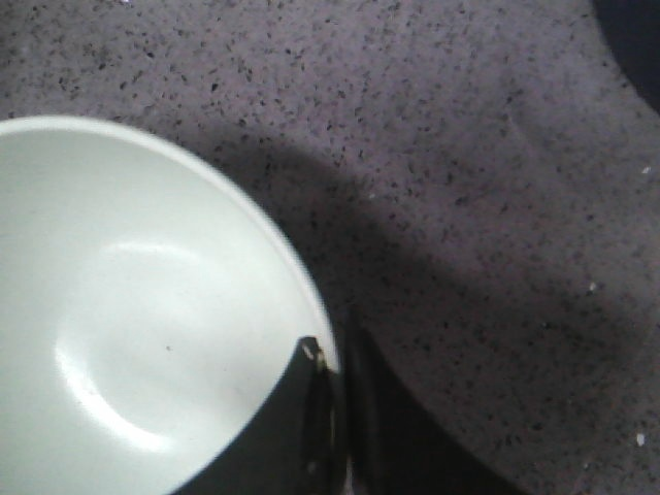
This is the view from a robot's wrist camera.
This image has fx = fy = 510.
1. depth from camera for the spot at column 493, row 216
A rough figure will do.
Approx. 0.18 metres.
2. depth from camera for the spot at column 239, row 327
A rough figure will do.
Approx. 0.16 metres.
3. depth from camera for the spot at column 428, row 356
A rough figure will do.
Approx. 0.18 metres.
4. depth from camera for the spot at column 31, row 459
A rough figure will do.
Approx. 0.15 metres.
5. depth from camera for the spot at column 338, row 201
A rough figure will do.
Approx. 0.18 metres.
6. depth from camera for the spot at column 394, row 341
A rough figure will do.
Approx. 0.18 metres.
